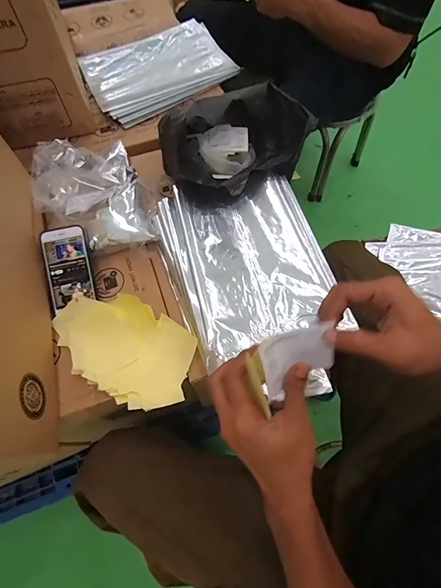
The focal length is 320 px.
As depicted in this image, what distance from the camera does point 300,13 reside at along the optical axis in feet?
1.977

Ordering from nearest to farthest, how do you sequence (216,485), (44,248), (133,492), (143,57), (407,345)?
1. (407,345)
2. (133,492)
3. (216,485)
4. (44,248)
5. (143,57)

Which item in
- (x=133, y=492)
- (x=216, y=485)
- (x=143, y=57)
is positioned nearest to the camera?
(x=133, y=492)

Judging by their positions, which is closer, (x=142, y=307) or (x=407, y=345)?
(x=407, y=345)

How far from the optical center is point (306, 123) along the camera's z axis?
1.651 ft

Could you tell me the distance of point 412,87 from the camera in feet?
2.998

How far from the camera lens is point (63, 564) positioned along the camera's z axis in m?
0.813

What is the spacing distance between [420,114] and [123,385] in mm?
1144

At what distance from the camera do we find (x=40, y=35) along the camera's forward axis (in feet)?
1.590

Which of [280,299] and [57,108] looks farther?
[57,108]

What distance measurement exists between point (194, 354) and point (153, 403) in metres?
0.085

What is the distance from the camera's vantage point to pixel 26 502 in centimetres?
68.5

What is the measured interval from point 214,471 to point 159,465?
7.8 centimetres

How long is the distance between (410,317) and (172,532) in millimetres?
350

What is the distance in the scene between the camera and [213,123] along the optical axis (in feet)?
1.528

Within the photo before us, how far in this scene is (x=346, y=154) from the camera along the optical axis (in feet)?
3.887

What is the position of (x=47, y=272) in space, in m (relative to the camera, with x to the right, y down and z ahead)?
(-0.262, -0.033, 0.485)

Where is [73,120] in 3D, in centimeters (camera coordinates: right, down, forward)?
(-27.9, -32.8, 60.5)

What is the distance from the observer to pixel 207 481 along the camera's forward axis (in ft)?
1.401

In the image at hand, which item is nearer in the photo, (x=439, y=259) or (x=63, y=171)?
(x=63, y=171)

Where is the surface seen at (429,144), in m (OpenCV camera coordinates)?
(0.690, -0.492, 1.055)

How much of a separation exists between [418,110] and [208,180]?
86.9 cm

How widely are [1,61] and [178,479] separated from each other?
0.667 metres
